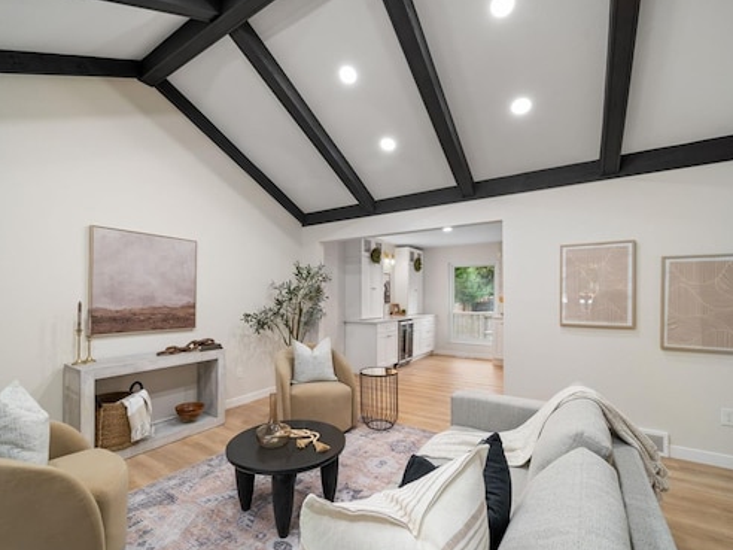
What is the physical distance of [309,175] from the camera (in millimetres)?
4600

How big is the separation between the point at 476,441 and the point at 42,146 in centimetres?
388

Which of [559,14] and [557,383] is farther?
[557,383]

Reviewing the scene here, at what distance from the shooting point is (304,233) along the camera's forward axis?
5.50m

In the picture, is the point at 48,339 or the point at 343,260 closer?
the point at 48,339

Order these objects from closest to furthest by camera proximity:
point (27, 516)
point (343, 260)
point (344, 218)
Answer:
point (27, 516)
point (344, 218)
point (343, 260)

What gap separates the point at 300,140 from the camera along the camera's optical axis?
4.10 metres

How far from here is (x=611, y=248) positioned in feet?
11.0

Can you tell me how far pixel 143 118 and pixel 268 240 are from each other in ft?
6.33

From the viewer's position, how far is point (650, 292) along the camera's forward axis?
10.5ft

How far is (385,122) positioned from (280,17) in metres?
1.23

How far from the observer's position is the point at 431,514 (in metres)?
0.80

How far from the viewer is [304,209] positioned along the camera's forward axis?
5.35m

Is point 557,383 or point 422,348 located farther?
point 422,348

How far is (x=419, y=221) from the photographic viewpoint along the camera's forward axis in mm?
4475

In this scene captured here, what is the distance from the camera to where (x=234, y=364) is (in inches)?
173

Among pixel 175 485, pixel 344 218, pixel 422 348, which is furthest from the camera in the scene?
pixel 422 348

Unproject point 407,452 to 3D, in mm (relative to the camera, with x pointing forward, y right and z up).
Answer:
(2998, 337, -1477)

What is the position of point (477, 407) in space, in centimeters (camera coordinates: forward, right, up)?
(252, 76, -92)

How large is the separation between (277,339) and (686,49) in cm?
481

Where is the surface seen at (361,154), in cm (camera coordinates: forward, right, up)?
(410, -6, 133)

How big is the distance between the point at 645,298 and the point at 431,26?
285cm

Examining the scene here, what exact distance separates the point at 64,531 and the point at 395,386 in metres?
2.71
